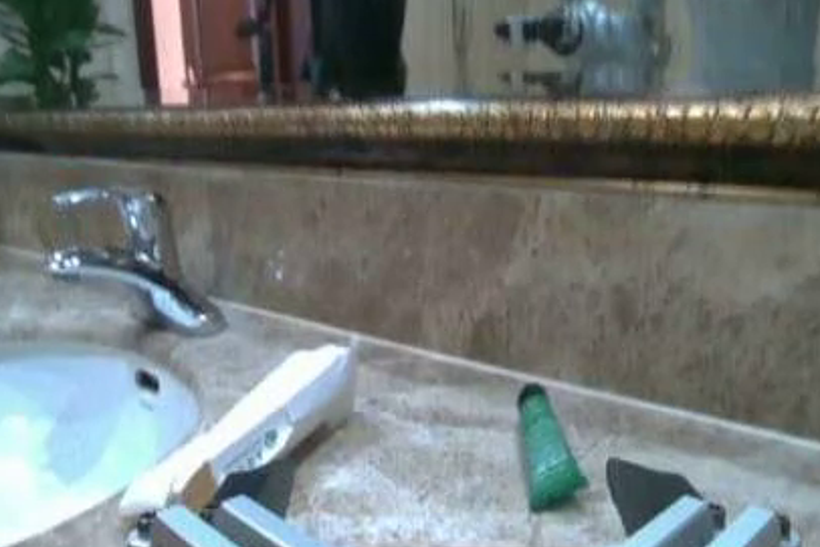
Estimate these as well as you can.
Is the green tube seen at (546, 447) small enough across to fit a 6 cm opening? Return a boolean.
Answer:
True
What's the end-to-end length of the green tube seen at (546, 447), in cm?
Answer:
~8 cm.
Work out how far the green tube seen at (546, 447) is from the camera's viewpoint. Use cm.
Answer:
~43 cm.
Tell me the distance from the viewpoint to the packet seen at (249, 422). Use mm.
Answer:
~426 mm.
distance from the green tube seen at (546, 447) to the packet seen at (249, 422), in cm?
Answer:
~19 cm.
